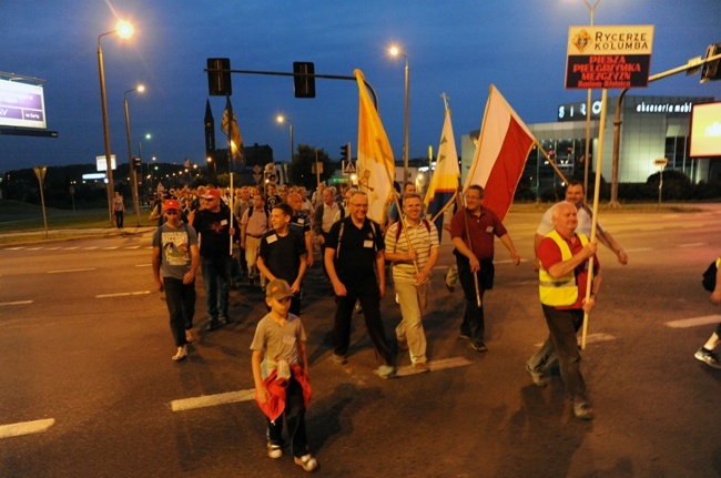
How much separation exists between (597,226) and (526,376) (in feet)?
5.71

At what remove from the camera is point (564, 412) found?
177 inches

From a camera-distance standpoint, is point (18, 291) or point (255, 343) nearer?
point (255, 343)

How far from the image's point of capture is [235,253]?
47.4 ft

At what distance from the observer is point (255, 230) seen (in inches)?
351

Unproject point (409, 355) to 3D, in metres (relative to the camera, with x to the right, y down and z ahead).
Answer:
(0.54, 1.27, 5.90)

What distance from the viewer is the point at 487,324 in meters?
7.21

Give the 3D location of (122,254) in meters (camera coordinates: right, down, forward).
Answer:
(-6.95, 0.45, 15.83)

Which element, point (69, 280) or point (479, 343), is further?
point (69, 280)

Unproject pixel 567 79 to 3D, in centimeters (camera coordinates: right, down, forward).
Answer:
(216, -166, 565)

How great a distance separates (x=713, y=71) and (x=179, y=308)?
17392 mm

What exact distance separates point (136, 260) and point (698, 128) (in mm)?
26771

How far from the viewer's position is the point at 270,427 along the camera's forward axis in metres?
3.88

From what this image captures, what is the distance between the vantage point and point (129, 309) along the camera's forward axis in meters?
8.55

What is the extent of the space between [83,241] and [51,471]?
19613 mm

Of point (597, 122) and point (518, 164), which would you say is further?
point (597, 122)

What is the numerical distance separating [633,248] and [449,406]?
37.8ft

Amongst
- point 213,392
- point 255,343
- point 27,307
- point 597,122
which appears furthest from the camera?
point 597,122

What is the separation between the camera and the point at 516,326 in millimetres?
7062

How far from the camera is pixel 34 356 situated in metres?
6.34

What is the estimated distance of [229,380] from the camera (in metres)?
5.38

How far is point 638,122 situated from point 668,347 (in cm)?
5772

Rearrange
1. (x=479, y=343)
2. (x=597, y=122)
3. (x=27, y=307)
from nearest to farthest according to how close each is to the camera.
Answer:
(x=479, y=343)
(x=27, y=307)
(x=597, y=122)
